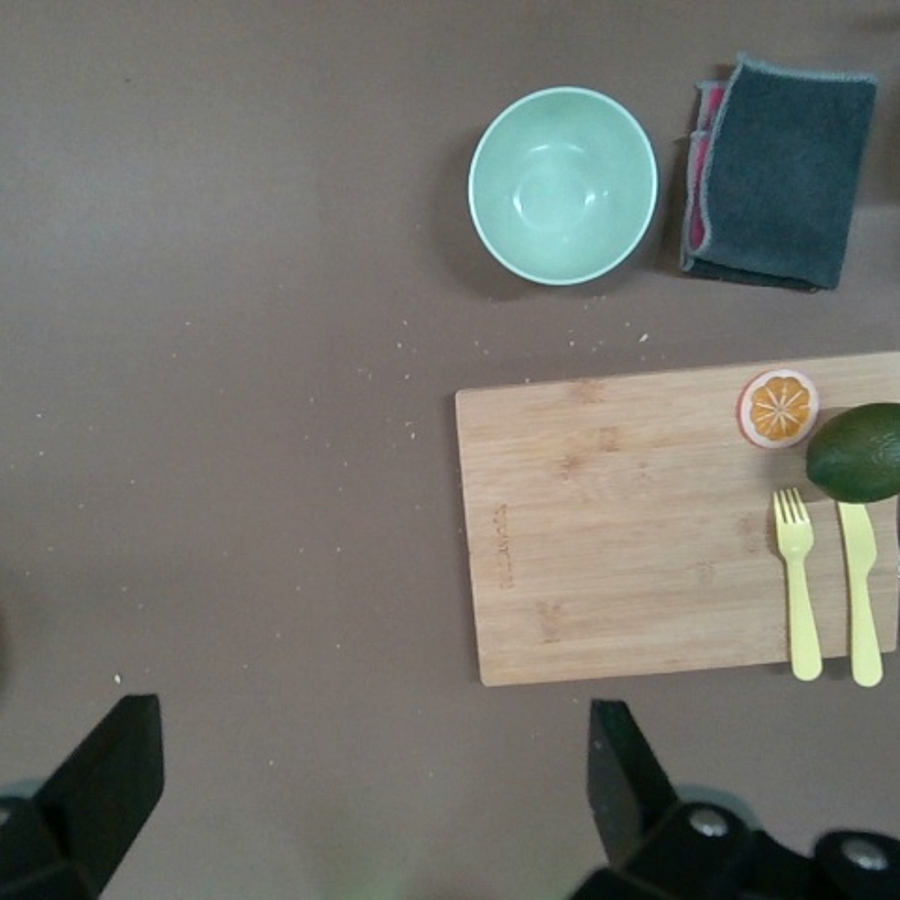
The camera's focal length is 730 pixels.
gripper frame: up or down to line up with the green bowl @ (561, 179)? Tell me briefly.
Move the gripper up.
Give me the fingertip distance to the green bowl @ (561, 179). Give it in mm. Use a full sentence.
The Euclidean distance from the gripper fingertips to the green bowl @ (561, 179) is 424 millimeters.
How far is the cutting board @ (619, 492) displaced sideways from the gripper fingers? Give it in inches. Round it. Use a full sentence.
The lateral offset of the cutting board @ (619, 492) from the gripper fingertips is 6 inches right.
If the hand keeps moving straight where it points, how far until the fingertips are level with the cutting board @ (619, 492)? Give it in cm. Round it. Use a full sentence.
The forward distance from the fingertips along the gripper's pointing direction to the cutting board @ (619, 492) is 38 centimeters.
